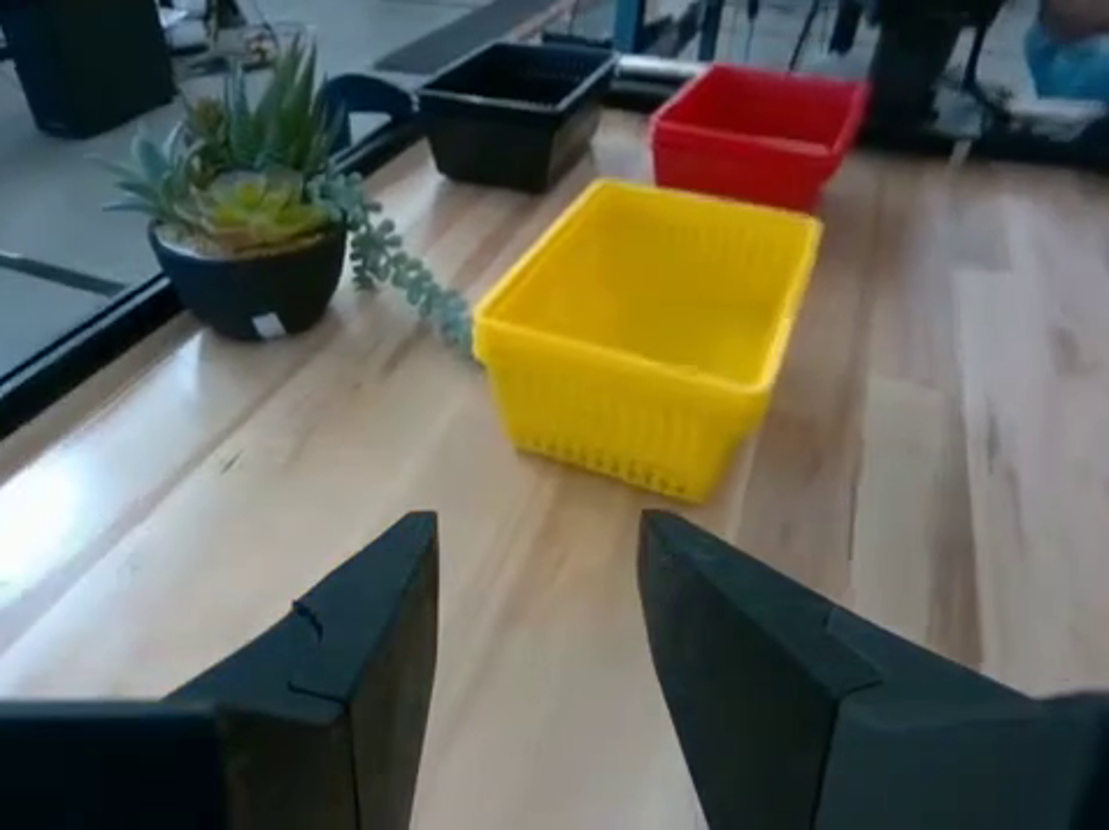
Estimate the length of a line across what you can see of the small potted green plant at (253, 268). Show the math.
Real span ≈ 10.9 cm
Edges: (189, 308), (368, 199)
Apparent span = √((368 − 189)² + (308 − 199)²) = 210 px
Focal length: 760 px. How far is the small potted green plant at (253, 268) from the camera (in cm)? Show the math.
Distance from the camera = focal length × real span / apparent span = 760 × 10.9 / 210 = 39.4 cm
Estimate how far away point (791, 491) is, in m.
0.315
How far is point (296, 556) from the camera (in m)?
0.291
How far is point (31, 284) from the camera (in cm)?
214.1
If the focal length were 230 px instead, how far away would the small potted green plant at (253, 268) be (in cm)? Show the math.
Distance from the camera = focal length × real span / apparent span = 230 × 10.9 / 210 = 11.9 cm
